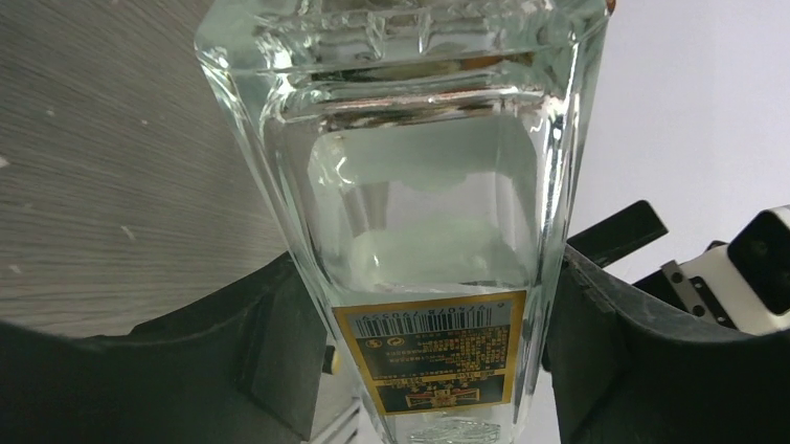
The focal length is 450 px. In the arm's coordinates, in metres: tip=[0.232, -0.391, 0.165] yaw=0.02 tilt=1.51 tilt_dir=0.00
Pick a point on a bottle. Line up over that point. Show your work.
Bottle: at (399, 56)
Spot straight below the gripper: (23, 227)
Gap right in the picture ≈ -0.016 m, ignoring height (the point only appears right of the landing spot because of the viewpoint)
Gap up in the picture ≈ 0.084 m
Picture right, in the arm's axes = (cos(yaw), sin(yaw)) = (cos(0.02), sin(0.02)) = (1.000, 0.020)
Picture up, in the arm's axes = (-sin(yaw), cos(yaw)) = (-0.020, 1.000)
Move = gap right × picture right + gap up × picture up = -0.016 × (1.000, 0.020) + 0.084 × (-0.020, 1.000) = (-0.018, 0.084) m
Target = tip + move = (0.232, -0.391) + (-0.018, 0.084) = (0.214, -0.307) m
Distance to move = √((-0.018)² + 0.084²) = 0.086 m
Lined up already (within 0.02 m)? 0.086 ≥ 0.02, so no
